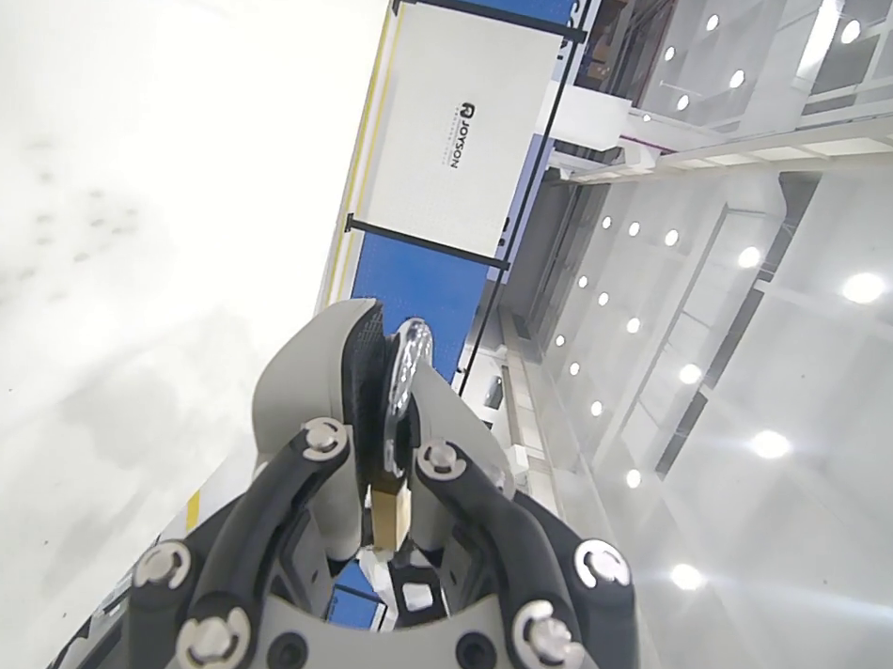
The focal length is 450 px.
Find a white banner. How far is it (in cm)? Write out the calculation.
Position in the image: (470, 80)
Edges: (384, 111), (527, 146)
Apparent span = √((527 - 384)² + (146 - 111)²) = 147 px
True span ≈ 103.8 cm
Depth = focal length × true span / apparent span = 450 × 103.8 / 147 = 317.8 cm
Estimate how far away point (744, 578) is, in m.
3.53
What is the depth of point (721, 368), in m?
4.38
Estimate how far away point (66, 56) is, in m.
0.17
